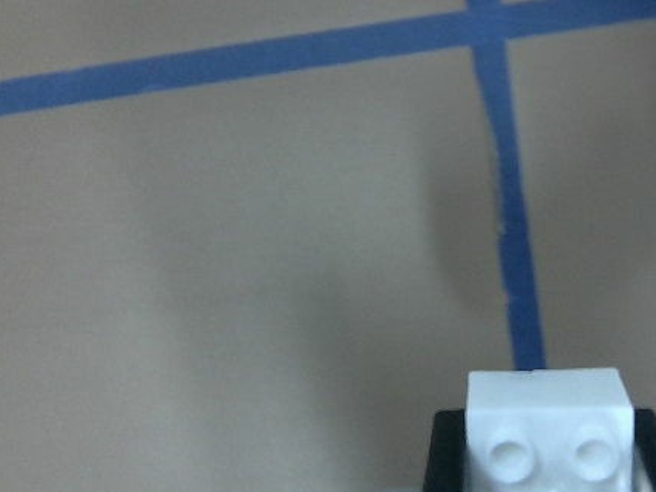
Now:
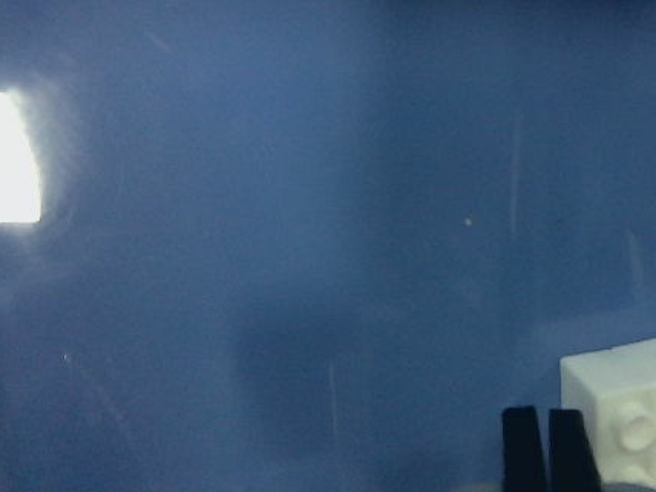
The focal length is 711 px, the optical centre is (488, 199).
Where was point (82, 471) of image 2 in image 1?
out of view
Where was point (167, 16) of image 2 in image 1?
out of view
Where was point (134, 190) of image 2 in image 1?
out of view
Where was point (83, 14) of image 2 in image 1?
out of view
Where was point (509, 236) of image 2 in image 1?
out of view
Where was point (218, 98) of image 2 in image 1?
out of view
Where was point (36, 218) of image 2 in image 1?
out of view
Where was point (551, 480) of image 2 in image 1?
on the gripper
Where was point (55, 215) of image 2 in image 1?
out of view
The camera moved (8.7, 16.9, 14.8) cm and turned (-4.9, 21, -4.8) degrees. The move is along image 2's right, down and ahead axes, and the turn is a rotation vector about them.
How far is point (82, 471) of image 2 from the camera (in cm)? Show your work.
In image 1: out of view, so can't triangulate
Depth ~ 14.0 cm
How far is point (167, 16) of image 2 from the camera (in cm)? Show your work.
In image 1: out of view, so can't triangulate
Depth ~ 12.7 cm
